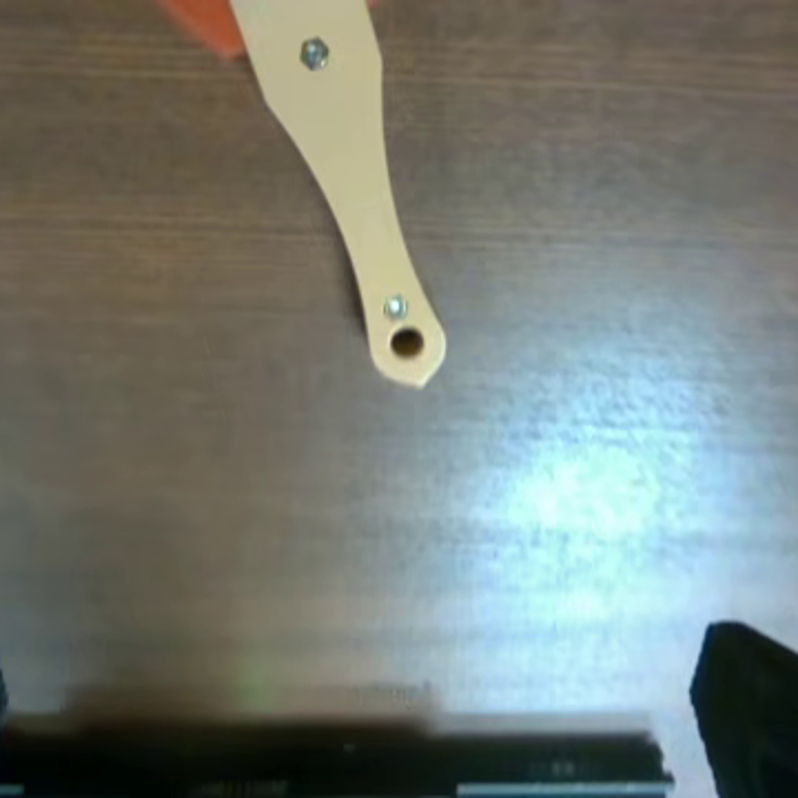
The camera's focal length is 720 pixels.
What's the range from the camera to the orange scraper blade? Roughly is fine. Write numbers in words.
Twenty centimetres

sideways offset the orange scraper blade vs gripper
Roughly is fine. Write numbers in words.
Left: three centimetres

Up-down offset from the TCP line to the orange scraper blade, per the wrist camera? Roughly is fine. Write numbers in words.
Up: eight centimetres

